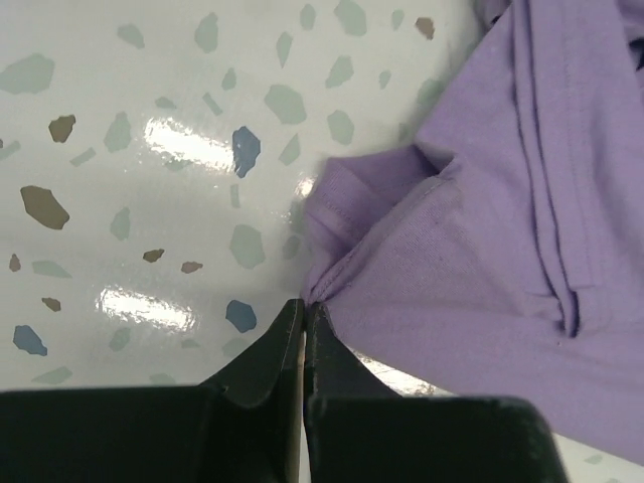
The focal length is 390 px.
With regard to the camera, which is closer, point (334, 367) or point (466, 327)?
point (334, 367)

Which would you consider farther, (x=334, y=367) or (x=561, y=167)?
(x=561, y=167)

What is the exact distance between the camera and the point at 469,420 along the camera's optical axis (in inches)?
1.27

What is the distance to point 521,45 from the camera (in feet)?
0.562

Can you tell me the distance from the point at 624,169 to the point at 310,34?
15.8 centimetres

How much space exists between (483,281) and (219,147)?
13.4 cm

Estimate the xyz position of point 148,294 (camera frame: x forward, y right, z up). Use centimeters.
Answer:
(16.8, -7.8, -2.1)

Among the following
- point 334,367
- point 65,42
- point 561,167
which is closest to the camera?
point 334,367

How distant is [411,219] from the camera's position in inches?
6.66

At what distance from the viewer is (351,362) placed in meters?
0.088

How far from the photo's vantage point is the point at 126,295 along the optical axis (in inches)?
6.56

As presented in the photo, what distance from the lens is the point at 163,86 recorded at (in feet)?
0.541

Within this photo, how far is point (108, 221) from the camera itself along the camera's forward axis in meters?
0.164

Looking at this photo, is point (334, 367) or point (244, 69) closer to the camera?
point (334, 367)

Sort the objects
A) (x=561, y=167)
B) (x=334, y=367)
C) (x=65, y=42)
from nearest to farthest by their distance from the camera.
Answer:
(x=334, y=367) → (x=65, y=42) → (x=561, y=167)

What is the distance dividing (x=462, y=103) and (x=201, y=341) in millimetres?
160

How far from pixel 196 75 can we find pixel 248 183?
50 millimetres

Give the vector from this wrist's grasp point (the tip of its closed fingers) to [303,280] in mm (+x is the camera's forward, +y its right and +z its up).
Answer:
(32, -3, 8)

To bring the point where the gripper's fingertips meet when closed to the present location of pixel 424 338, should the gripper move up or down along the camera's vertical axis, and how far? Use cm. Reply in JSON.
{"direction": "down", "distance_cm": 1.9}

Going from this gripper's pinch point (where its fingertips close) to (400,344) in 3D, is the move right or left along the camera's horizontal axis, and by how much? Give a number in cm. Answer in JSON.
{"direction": "right", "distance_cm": 4.2}

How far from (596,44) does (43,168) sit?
240 millimetres

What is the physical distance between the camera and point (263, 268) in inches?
6.95

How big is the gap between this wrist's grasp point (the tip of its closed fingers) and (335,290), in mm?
27

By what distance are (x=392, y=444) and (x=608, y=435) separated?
241 mm

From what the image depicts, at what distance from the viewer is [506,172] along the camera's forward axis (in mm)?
183

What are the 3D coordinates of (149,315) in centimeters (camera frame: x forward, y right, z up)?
(16.9, -7.8, -3.1)

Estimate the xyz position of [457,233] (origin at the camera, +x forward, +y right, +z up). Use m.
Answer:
(0.174, 0.057, 0.005)
